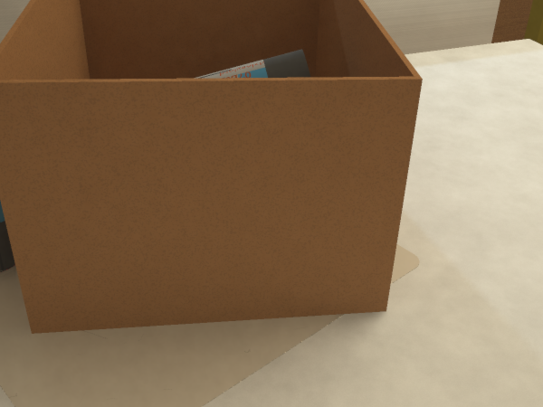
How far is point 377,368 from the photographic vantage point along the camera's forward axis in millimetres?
528

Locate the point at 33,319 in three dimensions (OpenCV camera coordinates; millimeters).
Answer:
(-192, 94, 546)

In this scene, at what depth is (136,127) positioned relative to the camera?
0.462 meters

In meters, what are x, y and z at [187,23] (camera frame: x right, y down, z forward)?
(-0.103, -0.224, 0.824)

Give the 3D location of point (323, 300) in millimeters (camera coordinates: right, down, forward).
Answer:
(45, 84, 569)

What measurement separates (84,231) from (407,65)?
10.69 inches

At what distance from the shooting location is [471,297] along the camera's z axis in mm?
603

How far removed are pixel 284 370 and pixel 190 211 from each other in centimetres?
14.7

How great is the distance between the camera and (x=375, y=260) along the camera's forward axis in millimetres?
550

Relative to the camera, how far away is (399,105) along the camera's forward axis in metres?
0.473

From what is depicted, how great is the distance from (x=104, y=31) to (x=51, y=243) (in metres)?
0.396

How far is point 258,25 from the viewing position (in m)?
0.834

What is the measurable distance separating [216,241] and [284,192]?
68 mm

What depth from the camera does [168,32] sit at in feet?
2.716

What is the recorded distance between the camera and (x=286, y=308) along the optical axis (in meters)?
0.569

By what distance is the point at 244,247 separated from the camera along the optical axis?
52.8cm
